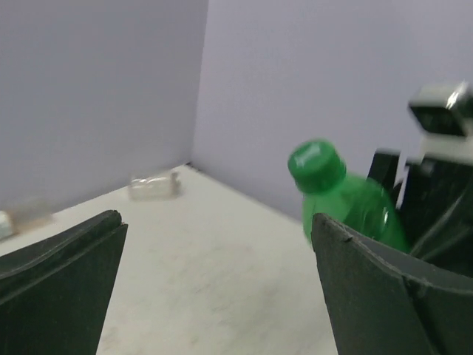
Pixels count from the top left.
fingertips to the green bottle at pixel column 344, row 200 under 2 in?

no

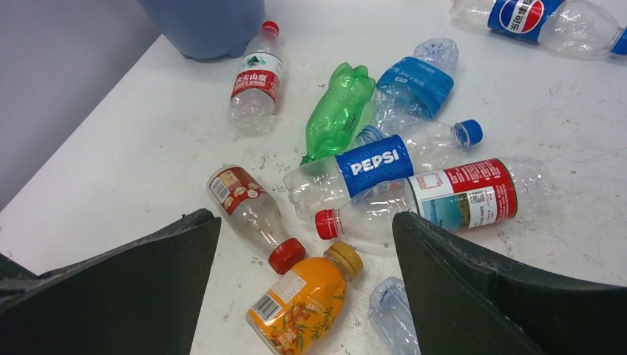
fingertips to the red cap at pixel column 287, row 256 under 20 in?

yes

